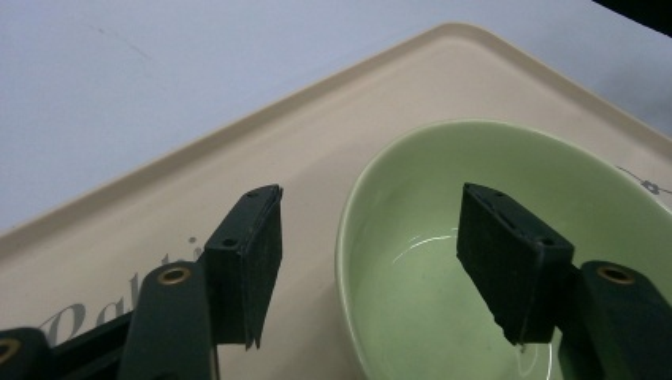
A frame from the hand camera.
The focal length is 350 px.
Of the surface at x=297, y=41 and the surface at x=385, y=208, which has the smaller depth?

surface at x=385, y=208

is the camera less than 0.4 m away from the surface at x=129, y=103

yes

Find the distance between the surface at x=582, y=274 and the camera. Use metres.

0.066

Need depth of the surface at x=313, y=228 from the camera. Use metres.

0.166

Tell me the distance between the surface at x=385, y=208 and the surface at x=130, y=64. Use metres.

0.188

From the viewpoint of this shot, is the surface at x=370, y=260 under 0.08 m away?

no

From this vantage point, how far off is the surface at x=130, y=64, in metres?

0.214

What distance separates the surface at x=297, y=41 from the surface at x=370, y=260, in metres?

0.181

